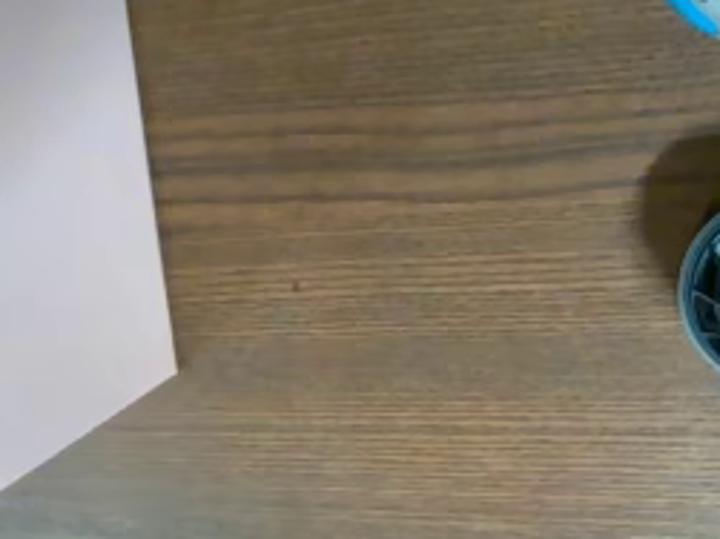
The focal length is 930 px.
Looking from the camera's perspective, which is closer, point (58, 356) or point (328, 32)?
point (58, 356)

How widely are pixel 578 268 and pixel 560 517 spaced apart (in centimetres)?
7.9

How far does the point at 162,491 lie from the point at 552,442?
136 millimetres

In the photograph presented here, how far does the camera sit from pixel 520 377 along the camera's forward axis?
11.13 inches

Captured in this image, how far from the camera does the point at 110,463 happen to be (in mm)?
329

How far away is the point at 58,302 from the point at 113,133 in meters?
0.058

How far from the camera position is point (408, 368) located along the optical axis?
11.48 inches

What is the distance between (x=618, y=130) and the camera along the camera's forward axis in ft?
0.853

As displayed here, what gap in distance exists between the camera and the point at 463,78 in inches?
10.58

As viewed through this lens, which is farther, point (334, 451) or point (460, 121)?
point (334, 451)

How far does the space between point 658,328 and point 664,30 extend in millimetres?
84

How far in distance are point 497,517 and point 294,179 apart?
0.124 metres

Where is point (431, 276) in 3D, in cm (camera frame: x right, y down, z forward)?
(2.2, 0.2, 28.3)

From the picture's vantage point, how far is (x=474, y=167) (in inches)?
10.74

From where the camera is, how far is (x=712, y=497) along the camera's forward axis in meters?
0.275

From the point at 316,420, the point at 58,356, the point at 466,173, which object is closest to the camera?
the point at 58,356

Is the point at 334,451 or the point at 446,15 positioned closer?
the point at 446,15

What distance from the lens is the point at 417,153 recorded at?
0.908 ft

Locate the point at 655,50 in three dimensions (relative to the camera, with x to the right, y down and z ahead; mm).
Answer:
(80, -60, 253)

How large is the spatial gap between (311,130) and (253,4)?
0.042 metres

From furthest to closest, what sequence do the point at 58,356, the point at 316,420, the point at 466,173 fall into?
the point at 316,420
the point at 466,173
the point at 58,356

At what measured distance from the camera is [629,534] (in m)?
0.284

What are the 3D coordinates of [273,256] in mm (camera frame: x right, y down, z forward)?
(-27, -4, 296)
